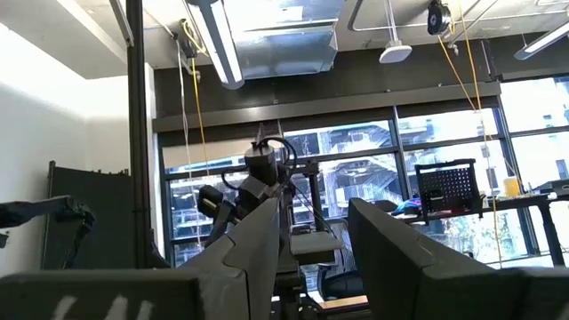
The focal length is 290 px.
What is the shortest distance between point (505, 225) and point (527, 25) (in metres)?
2.62

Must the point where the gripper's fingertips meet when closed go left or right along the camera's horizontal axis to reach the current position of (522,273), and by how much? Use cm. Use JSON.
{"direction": "right", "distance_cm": 2.0}

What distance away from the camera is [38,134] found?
8.715 ft

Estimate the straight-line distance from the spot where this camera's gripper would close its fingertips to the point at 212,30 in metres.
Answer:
2.16

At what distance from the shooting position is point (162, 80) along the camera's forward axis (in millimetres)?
3800

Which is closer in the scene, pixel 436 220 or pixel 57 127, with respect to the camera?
pixel 436 220

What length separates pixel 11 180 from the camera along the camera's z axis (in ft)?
7.74

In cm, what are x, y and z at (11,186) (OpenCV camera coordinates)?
(-230.2, 21.5, 235.3)

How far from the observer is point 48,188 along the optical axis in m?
2.68

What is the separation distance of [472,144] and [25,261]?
5.11 m

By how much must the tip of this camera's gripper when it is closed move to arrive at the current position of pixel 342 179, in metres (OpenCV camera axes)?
(0.685, 0.229, 3.666)

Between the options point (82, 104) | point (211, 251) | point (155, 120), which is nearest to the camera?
point (211, 251)

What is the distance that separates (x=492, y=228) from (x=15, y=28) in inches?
206.33

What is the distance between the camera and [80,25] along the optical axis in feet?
8.44

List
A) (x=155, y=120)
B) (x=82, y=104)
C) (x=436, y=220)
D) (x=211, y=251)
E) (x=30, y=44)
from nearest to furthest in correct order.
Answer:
(x=211, y=251)
(x=436, y=220)
(x=30, y=44)
(x=82, y=104)
(x=155, y=120)

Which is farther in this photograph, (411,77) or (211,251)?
(411,77)

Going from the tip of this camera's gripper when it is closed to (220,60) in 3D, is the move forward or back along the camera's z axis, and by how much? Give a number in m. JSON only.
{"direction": "forward", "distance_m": 2.281}

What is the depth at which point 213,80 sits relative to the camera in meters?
3.83

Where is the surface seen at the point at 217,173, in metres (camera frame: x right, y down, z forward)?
(-0.931, 0.175, 3.709)

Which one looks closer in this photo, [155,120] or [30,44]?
[30,44]

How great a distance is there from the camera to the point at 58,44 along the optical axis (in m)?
2.77

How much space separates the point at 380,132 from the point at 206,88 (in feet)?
7.92

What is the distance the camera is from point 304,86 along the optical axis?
12.671ft

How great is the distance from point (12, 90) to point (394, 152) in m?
4.08

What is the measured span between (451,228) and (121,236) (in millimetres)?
3629

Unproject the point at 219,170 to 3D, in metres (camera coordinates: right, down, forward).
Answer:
(-0.909, 0.129, 3.714)

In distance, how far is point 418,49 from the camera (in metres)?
3.98
